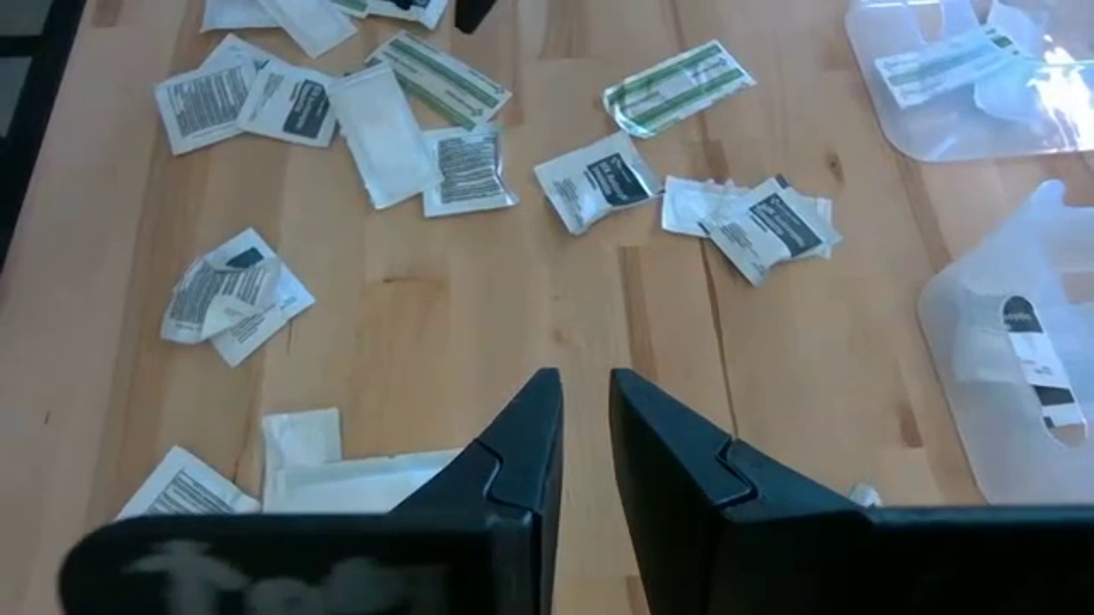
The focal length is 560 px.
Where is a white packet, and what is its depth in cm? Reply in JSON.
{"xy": [599, 180], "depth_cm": 30.4}
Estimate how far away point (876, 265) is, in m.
0.290
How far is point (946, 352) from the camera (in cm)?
26.1
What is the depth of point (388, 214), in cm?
29.7
